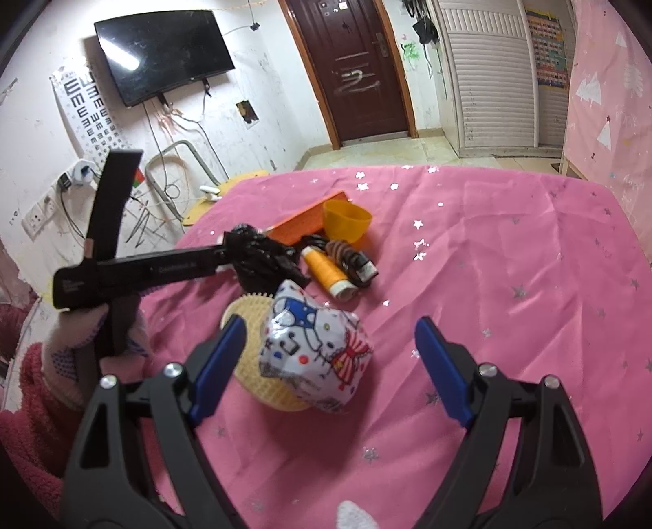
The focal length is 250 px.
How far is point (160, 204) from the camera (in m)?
0.93
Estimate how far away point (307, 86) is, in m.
2.06
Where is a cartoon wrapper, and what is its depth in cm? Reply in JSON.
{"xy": [316, 348], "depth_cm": 10.2}
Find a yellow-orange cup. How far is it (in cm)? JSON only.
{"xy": [347, 221], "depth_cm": 19.6}
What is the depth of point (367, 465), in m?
0.09
